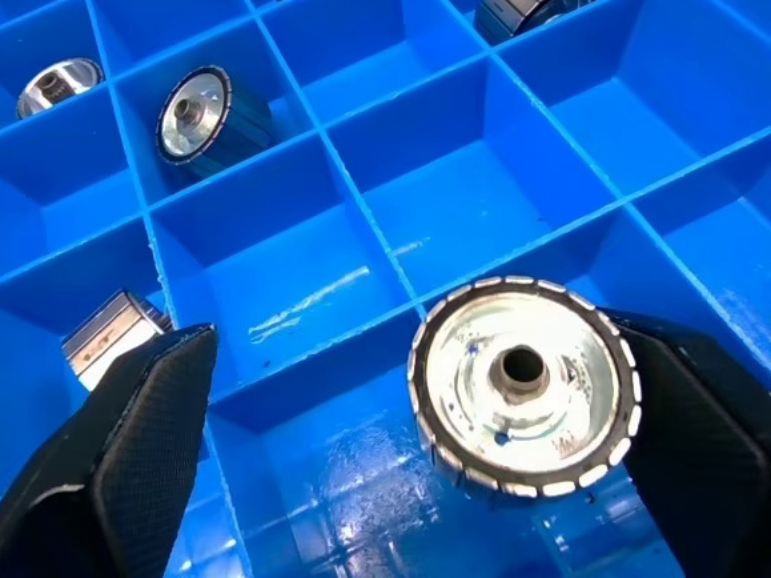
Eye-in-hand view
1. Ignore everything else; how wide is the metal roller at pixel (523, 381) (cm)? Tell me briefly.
Something like 3.4 centimeters.
